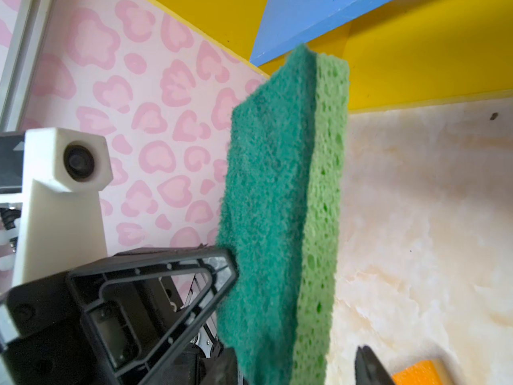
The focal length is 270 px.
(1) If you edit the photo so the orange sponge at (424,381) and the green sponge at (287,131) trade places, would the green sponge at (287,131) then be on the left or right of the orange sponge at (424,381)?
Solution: right
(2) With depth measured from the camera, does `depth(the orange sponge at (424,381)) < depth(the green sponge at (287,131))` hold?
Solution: no
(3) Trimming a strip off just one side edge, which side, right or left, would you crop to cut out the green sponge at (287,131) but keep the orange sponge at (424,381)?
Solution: left
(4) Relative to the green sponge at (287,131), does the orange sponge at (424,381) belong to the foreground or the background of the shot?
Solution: the background
